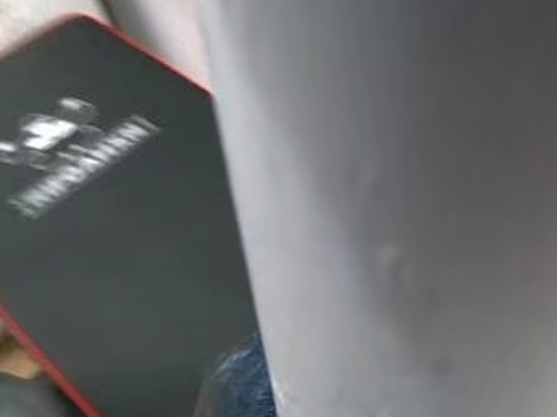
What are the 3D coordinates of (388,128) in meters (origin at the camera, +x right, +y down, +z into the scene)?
(0.007, -0.005, 0.042)

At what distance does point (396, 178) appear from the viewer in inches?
1.71

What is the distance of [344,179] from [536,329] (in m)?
0.020

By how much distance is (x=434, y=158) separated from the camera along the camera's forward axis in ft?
0.138

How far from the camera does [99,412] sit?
1.492ft

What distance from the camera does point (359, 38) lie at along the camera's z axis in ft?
0.130

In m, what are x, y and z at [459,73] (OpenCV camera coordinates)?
(0.011, -0.008, 0.039)

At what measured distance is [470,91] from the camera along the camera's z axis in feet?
0.130

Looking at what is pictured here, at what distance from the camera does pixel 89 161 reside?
58.0cm

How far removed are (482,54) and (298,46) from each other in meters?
0.011

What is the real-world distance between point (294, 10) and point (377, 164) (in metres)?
0.011

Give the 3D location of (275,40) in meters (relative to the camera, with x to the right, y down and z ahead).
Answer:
(0.000, -0.011, 0.042)

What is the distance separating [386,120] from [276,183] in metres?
0.011

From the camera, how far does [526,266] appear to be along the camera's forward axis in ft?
0.150

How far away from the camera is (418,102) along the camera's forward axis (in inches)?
1.60

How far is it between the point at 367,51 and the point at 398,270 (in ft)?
0.053

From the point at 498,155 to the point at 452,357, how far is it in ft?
0.060

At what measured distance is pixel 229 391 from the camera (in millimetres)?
70
